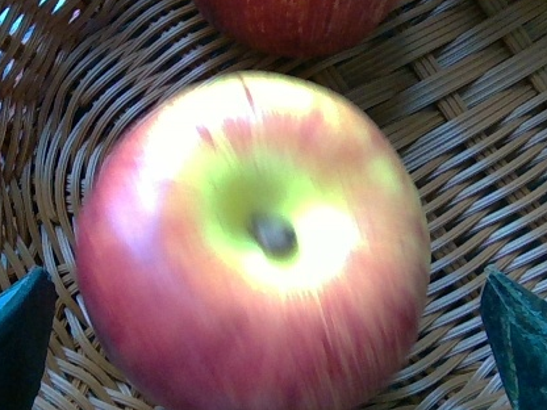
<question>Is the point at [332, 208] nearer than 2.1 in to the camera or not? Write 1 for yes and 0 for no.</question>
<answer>0</answer>
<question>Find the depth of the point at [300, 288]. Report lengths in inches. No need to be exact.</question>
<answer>About 4 in.</answer>
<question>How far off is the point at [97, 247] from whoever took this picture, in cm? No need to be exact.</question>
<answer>About 10 cm.</answer>
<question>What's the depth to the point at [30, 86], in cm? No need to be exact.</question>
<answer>About 16 cm.</answer>
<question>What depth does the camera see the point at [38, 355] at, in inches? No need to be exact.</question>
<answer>About 3 in.</answer>
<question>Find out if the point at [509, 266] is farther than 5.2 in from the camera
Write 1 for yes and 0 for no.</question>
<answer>1</answer>
